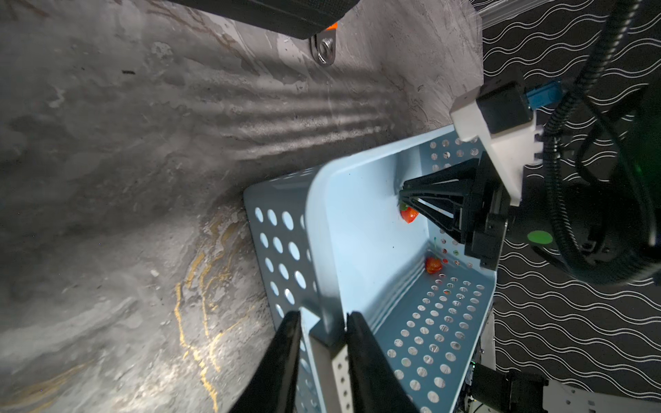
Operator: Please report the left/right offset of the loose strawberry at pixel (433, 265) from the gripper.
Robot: Right 6.1in
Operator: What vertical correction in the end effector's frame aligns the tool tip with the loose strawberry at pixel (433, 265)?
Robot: Down 5.7in
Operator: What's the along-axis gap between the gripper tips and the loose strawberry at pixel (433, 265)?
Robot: About 7.7in
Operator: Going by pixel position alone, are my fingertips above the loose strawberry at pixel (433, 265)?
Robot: No
